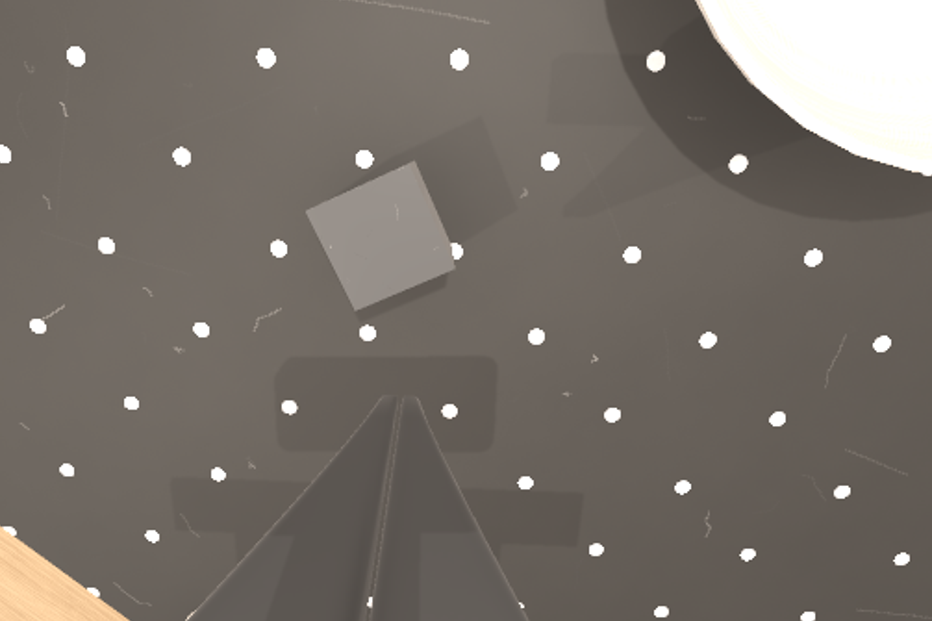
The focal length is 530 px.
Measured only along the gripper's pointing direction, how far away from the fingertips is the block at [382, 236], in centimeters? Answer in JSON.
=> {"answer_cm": 4.7}
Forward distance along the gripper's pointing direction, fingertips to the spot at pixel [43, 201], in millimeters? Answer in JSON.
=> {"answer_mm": 81}
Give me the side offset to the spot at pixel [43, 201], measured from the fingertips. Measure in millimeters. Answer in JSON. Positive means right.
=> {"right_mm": -134}
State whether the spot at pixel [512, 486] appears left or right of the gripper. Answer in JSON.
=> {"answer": "right"}
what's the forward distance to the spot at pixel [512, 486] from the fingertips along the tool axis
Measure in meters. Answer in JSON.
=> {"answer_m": 0.081}
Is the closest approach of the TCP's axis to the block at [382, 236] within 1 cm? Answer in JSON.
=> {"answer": false}
